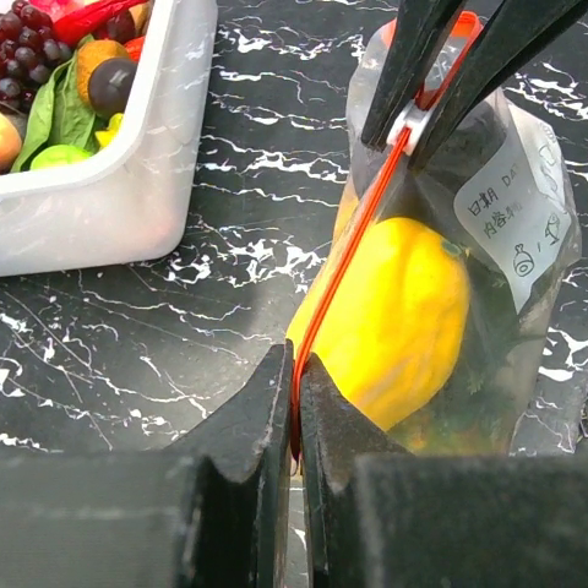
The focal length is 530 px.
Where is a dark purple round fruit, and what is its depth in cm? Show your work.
Pixel: (112, 79)
Edge pixels: (100, 114), (119, 58)
Size in the image = sqrt((119 - 100)^2 + (114 - 58)^2) = 59 px
True size ≈ 5.3 cm
Depth = focal length * true size / size in the image = 530 * 5.3 / 59 = 47.6 cm
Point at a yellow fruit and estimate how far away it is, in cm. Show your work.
Pixel: (101, 49)
Edge pixels: (77, 87), (112, 40)
Size in the image = sqrt((112 - 77)^2 + (87 - 40)^2) = 59 px
True size ≈ 5.7 cm
Depth = focal length * true size / size in the image = 530 * 5.7 / 59 = 51.2 cm
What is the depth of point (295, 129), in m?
0.528
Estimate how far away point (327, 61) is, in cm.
56.6
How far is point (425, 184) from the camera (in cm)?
18.7
